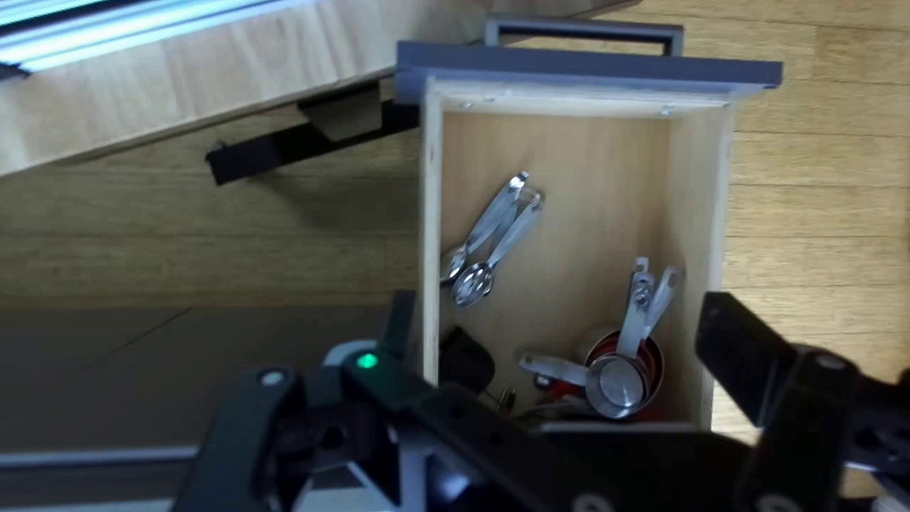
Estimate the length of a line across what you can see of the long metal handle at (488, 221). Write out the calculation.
Actual size: about 10.1 cm
Edges: (467, 250), (525, 172)
Size in pixels = sqrt((525 - 467)^2 + (250 - 172)^2) = 97 px
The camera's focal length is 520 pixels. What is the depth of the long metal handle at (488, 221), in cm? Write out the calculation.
Distance from the camera = focal length * actual size / size in pixels = 520 * 10.1 / 97 = 54.1 cm
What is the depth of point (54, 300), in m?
1.211
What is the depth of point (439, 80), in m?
0.399
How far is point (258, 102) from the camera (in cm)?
44.9
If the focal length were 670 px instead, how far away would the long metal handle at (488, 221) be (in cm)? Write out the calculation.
Distance from the camera = focal length * actual size / size in pixels = 670 * 10.1 / 97 = 69.8 cm
